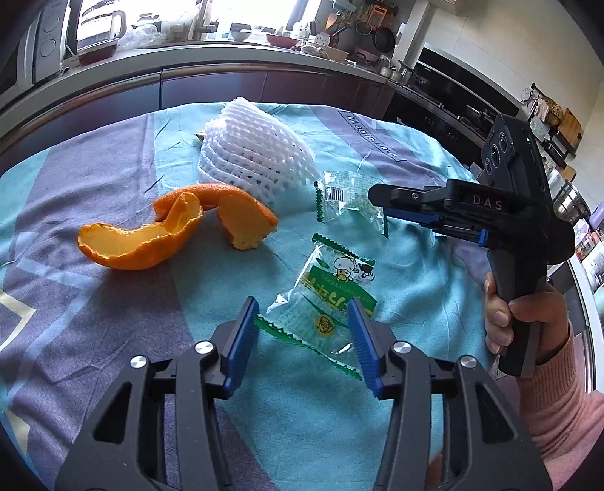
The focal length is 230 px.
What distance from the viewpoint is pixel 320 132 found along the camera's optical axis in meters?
0.313

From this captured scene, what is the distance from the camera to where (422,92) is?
1182 mm

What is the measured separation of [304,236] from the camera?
0.172m

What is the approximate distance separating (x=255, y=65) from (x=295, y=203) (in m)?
0.594

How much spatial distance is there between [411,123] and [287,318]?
1598 mm

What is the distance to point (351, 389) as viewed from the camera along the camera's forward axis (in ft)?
0.355

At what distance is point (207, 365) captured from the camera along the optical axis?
2.67 inches

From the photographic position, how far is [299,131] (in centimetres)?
29.4

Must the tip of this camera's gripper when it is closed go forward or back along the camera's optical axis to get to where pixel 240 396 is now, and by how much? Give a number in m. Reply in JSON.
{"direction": "back", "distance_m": 0.039}

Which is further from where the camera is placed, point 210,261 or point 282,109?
point 282,109

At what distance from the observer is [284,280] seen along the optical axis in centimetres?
14.3

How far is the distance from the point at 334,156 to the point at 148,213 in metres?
0.217

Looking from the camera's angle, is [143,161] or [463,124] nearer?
[143,161]

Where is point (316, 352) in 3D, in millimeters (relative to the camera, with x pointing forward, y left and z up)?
(113, -7, -56)

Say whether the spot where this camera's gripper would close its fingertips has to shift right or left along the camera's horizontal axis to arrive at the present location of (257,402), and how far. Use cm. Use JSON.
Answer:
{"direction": "left", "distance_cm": 2.2}

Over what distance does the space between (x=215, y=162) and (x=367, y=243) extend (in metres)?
0.139

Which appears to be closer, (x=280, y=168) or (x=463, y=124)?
(x=280, y=168)

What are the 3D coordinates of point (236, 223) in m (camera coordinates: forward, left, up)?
(0.140, 0.042, 0.013)

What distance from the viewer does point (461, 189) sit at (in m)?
0.112

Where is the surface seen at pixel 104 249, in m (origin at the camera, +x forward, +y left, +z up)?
(0.094, 0.111, -0.002)

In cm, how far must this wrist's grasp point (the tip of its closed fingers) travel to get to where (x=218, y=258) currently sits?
6.0

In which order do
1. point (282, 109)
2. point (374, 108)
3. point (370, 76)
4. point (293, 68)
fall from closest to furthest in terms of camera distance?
1. point (282, 109)
2. point (293, 68)
3. point (370, 76)
4. point (374, 108)

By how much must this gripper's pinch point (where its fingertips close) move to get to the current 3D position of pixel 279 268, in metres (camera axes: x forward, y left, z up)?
(0.017, 0.015, 0.020)

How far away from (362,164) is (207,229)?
20.9 cm

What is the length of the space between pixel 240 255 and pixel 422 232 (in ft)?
0.592

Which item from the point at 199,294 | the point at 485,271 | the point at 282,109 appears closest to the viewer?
the point at 199,294

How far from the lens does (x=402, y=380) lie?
2.39 inches
